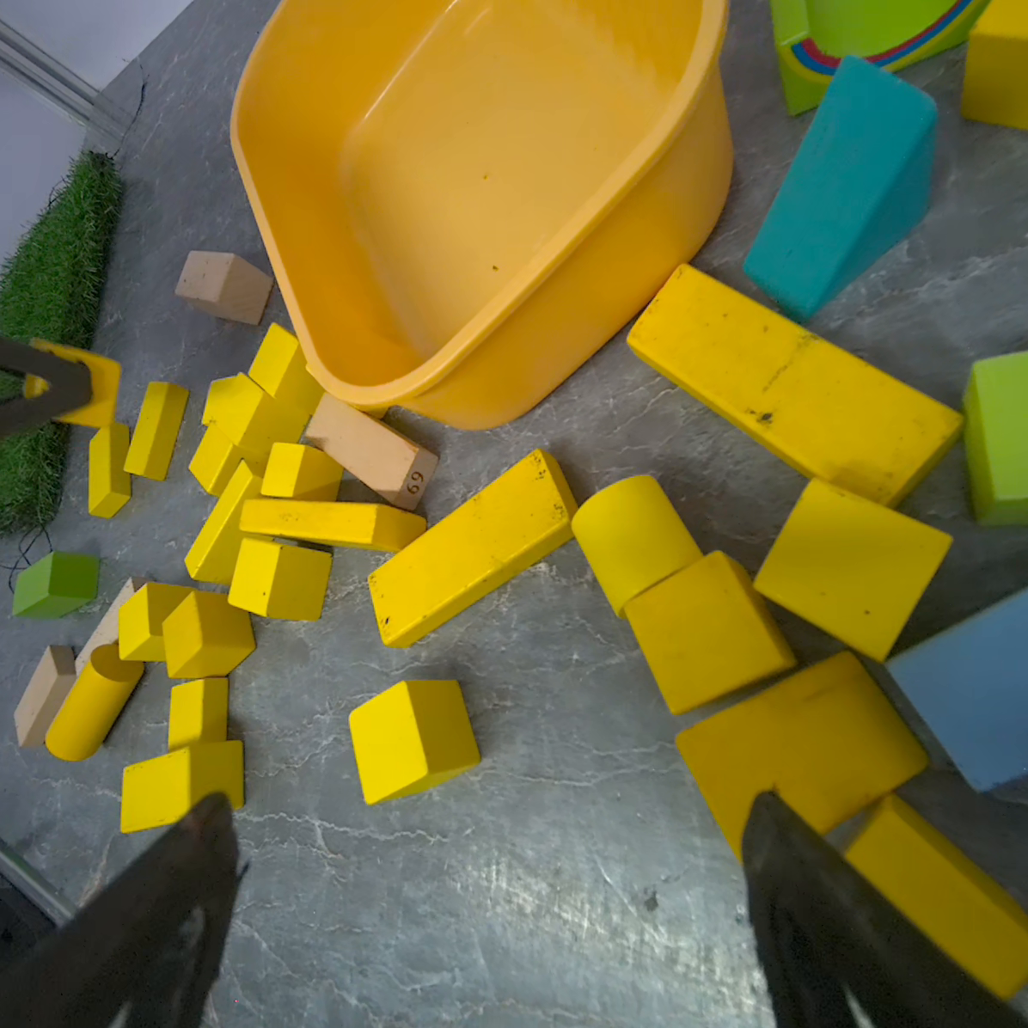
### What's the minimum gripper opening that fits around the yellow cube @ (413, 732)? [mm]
The yellow cube @ (413, 732): about 41 millimeters.

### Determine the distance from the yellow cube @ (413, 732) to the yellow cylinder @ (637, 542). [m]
Estimated: 0.094 meters.

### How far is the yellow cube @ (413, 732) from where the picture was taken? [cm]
The depth is 19.0 centimeters.

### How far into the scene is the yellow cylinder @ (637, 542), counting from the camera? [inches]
Depth: 6.4 inches.

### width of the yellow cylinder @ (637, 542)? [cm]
About 2.8 centimeters, judging by the image.

